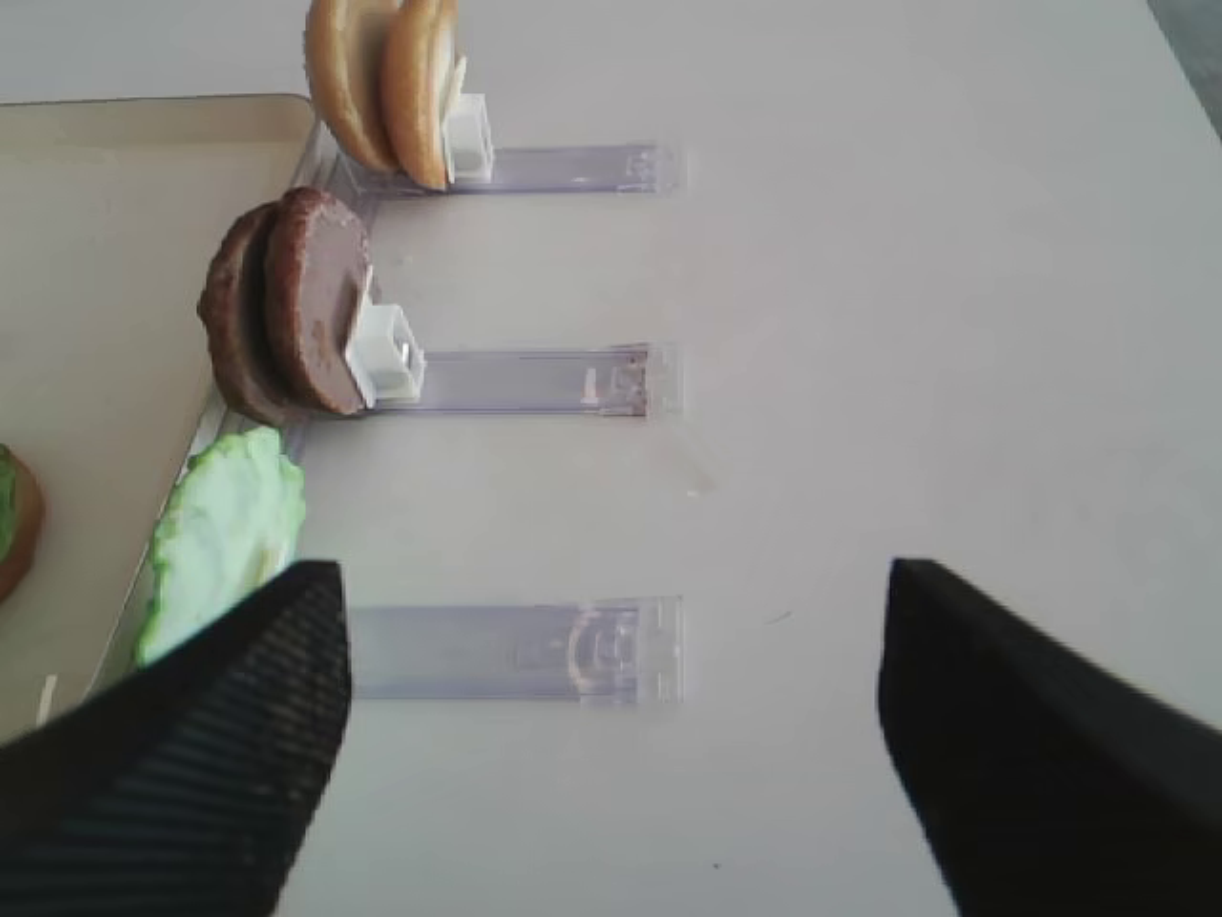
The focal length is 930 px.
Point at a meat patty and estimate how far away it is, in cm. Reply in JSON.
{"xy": [319, 243], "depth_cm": 35.5}
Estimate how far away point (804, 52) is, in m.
0.55
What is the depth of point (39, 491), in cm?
38.8
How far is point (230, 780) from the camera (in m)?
0.09
